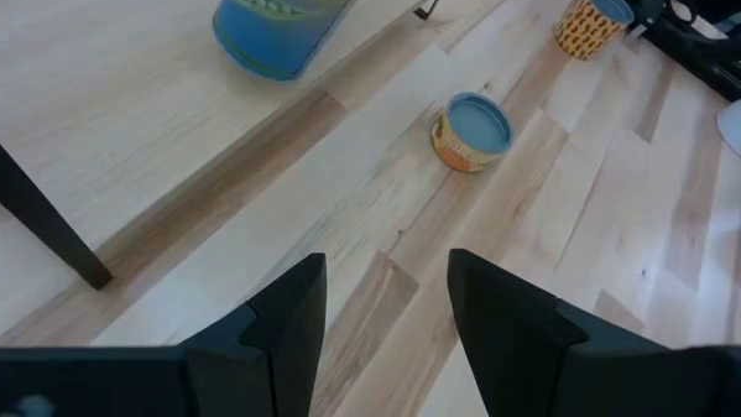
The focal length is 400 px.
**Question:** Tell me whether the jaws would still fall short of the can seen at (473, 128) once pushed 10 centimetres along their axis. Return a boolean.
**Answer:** True

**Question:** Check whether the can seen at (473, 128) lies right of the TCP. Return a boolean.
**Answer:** True

